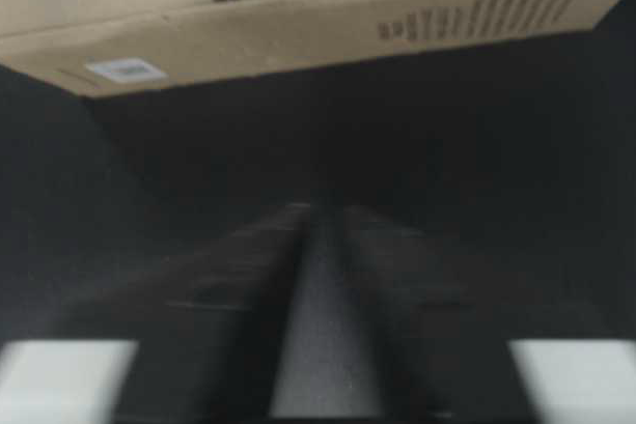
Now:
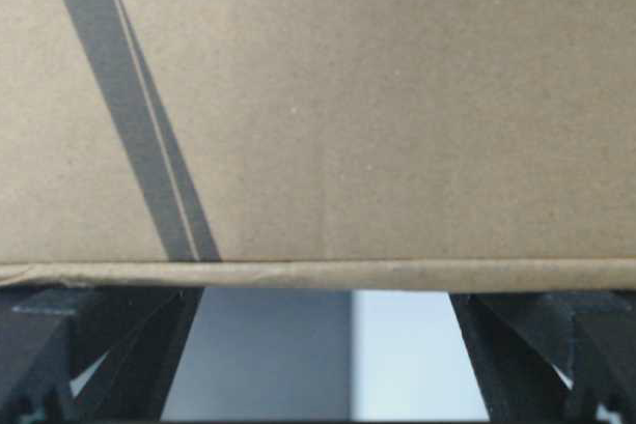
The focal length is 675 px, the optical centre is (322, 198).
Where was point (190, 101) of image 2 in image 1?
out of view
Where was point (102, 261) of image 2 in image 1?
moved
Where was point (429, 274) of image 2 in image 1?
moved
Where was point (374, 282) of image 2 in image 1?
moved
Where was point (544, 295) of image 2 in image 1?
on the gripper
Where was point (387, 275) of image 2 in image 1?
moved
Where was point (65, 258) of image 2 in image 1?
moved
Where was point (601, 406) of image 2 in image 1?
on the gripper
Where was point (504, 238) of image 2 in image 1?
moved
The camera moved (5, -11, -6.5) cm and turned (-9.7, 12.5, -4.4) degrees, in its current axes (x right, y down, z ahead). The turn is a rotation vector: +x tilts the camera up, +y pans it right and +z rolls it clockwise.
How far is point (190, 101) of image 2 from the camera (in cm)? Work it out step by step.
In image 1: out of view, so can't triangulate
Depth ≈ 8.6 cm
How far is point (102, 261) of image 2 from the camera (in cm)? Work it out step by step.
In image 1: it moved, so can't triangulate
Depth ≈ 9.5 cm
